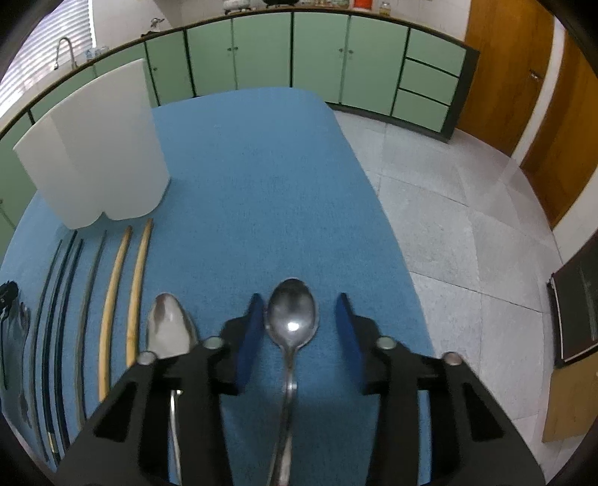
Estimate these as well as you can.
Question: what's the real distance the point at (218, 191) to the point at (423, 97)
Reply in plain English.
Answer: The straight-line distance between the point at (218, 191) and the point at (423, 97) is 1540mm.

Question: What's the length of the vector from the point at (272, 110) to the point at (393, 147)? Reply in plain English.
Answer: Measured point to point, the point at (272, 110) and the point at (393, 147) are 1123mm apart.

Question: Give the depth of the tiled floor located at (467, 243) relative to the camera. Reply in plain English.
Answer: The tiled floor located at (467, 243) is at a depth of 792mm.

